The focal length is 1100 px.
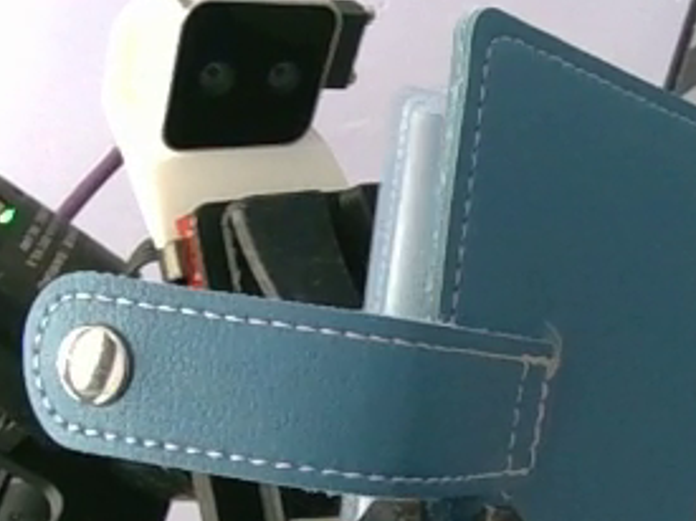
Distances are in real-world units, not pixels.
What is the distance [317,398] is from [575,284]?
0.04 metres

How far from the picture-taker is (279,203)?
10.35 inches

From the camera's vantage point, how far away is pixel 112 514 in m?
0.36

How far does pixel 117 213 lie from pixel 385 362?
2.061 ft

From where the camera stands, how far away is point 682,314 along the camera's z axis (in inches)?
6.27

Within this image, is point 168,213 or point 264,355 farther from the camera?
point 168,213

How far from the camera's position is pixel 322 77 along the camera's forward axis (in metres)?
0.29

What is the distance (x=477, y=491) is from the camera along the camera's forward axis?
5.24 inches

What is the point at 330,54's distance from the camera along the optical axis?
11.22 inches

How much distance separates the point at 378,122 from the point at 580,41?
5.77 inches

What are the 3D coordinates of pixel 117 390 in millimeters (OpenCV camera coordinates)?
(-26, 15, 129)

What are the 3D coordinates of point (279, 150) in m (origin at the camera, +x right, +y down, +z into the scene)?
(-0.017, -0.028, 0.291)

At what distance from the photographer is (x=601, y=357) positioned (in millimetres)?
150

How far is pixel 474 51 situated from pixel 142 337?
0.05m

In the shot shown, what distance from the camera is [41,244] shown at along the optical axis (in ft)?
1.06

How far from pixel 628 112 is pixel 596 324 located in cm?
3.0

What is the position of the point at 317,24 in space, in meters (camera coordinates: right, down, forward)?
(-0.006, -0.057, 0.277)

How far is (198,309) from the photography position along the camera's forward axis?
12.6 centimetres
